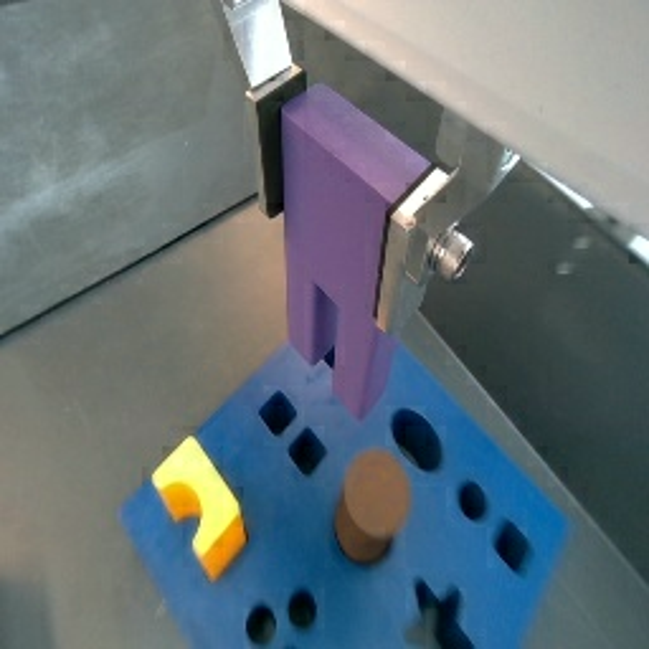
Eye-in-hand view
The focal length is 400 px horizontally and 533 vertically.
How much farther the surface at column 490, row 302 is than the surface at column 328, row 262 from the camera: 21.8 cm.
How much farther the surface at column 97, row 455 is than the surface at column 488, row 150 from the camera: 24.2 cm.
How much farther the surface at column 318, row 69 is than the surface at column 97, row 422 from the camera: 10.8 cm.
